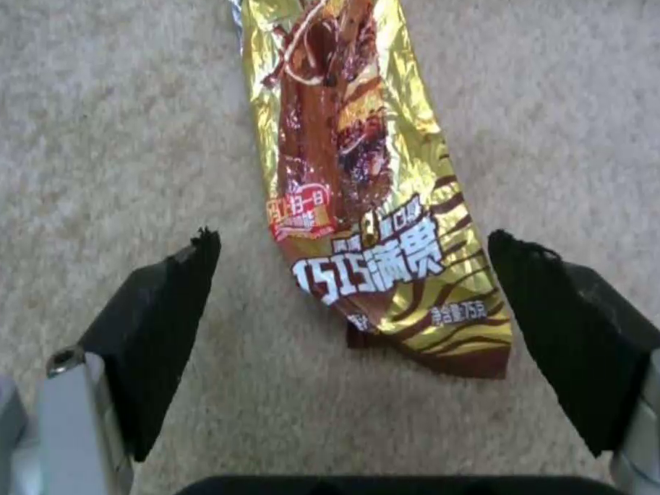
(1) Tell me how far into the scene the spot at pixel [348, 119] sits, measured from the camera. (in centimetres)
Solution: 14.4 centimetres
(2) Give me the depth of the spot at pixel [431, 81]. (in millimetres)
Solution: 173 millimetres
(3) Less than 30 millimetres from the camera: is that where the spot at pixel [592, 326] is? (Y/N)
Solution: N
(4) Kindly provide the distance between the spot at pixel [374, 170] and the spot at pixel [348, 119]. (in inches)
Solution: 0.8 inches
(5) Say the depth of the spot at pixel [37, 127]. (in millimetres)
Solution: 155 millimetres
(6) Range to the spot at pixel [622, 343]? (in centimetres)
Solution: 7.7 centimetres
